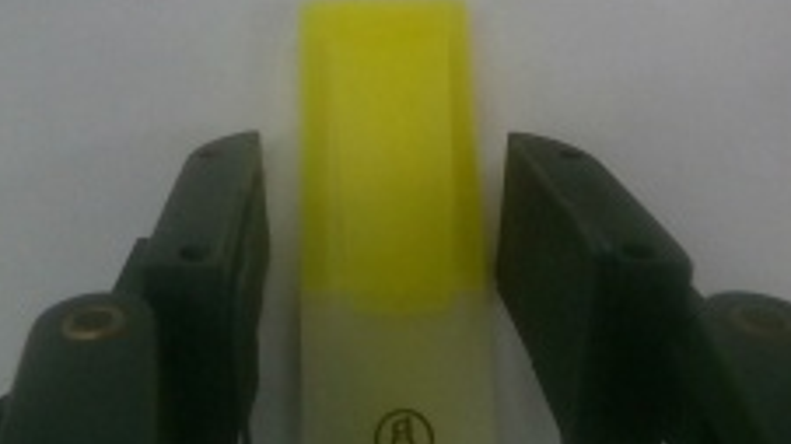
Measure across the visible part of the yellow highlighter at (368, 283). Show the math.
Real span ≈ 2.4 cm
Opposite edges: (298, 285), (487, 281)
Span in pixels = √((487 − 298)² + (285 − 281)²) = 189 px
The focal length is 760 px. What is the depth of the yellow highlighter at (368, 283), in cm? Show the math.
Depth = focal length × real span / span in pixels = 760 × 2.4 / 189 = 9.7 cm
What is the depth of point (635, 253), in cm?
7.0
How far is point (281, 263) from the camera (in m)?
0.109
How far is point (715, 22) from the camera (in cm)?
11.6
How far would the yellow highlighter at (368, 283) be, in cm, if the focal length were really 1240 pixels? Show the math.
Depth = focal length × real span / span in pixels = 1240 × 2.4 / 189 = 15.7 cm
